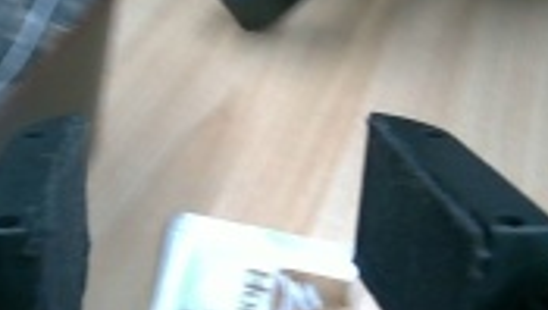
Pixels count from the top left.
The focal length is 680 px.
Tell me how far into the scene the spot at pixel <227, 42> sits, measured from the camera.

Roughly 0.236 m.

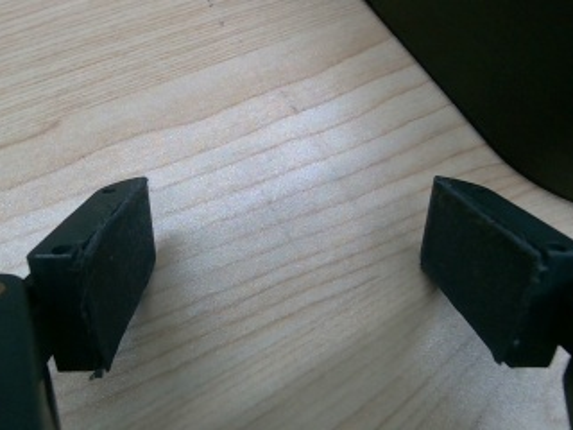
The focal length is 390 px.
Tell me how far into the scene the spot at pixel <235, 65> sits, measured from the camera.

Roughly 0.131 m.

